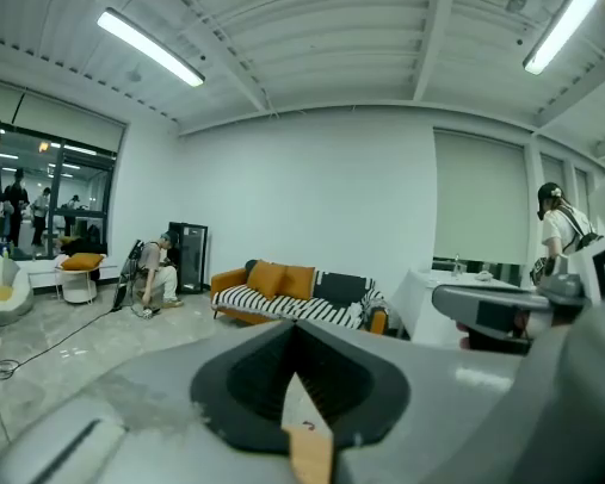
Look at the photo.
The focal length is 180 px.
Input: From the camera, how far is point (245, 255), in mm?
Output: Roughly 2244 millimeters
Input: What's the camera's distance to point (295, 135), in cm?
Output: Roughly 196.4 centimeters
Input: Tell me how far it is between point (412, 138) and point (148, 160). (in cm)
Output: Roughly 363.1 centimeters
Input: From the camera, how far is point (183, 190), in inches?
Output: Roughly 99.7 inches
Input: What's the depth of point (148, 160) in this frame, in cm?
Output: Roughly 207.3 centimeters
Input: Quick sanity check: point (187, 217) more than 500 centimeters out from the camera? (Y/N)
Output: N
